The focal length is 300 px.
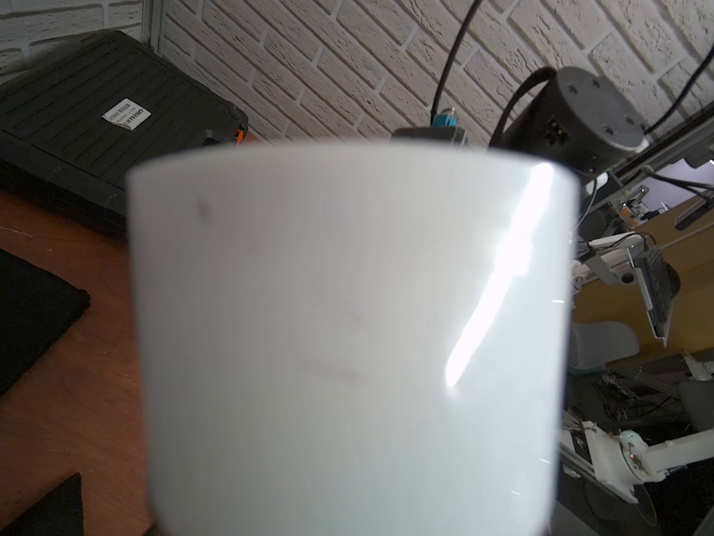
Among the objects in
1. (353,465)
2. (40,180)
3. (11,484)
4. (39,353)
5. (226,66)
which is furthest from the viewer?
(226,66)

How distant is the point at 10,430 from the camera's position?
29.6cm

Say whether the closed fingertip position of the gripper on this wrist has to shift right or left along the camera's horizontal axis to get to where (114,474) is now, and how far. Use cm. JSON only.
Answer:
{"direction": "left", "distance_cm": 27.4}

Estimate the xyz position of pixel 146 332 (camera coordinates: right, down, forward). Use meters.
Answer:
(-0.050, 0.014, 0.068)

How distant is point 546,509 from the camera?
0.082 m

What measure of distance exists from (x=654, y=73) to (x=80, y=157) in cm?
91.7

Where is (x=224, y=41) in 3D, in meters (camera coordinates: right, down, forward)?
(-0.294, -0.465, 0.665)

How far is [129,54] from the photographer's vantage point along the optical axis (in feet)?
1.728

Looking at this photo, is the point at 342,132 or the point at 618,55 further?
the point at 342,132

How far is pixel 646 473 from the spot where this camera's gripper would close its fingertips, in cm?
106.9

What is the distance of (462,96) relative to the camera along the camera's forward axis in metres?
0.633

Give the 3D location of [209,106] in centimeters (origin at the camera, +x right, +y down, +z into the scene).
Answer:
(-28.5, -29.0, 57.7)

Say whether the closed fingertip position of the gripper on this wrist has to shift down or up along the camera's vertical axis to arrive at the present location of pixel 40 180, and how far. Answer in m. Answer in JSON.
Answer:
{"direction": "up", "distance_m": 0.157}

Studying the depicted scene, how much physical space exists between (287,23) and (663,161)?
0.795m

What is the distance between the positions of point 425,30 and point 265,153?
67.2 cm

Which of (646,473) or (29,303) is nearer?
(29,303)

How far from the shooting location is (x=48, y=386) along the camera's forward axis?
0.327 meters

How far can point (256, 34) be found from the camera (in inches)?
25.32

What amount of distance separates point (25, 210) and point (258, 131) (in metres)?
0.506

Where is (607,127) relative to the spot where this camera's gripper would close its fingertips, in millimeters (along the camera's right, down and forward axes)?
(137, -123, 74)

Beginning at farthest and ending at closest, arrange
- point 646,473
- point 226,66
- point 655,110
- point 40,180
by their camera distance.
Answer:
1. point 646,473
2. point 226,66
3. point 655,110
4. point 40,180

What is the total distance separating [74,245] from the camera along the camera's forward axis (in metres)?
0.407

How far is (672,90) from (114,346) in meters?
0.969

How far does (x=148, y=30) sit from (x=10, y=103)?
40.7cm

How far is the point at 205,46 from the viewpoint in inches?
26.78

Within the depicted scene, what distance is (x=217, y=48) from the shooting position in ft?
2.221

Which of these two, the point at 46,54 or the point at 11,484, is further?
the point at 46,54
